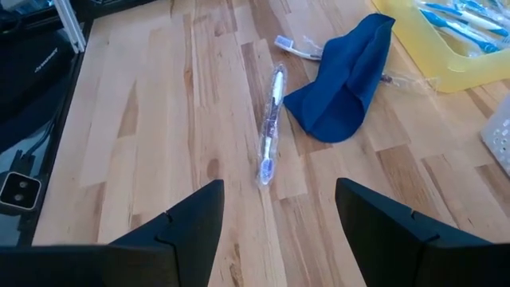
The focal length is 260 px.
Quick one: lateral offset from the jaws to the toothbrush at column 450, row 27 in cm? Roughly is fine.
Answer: 24 to the right
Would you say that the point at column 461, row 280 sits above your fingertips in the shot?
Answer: No
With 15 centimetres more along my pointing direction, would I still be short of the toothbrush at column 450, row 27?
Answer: Yes
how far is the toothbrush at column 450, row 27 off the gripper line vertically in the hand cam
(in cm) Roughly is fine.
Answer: 8 up
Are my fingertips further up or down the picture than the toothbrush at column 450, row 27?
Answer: Down
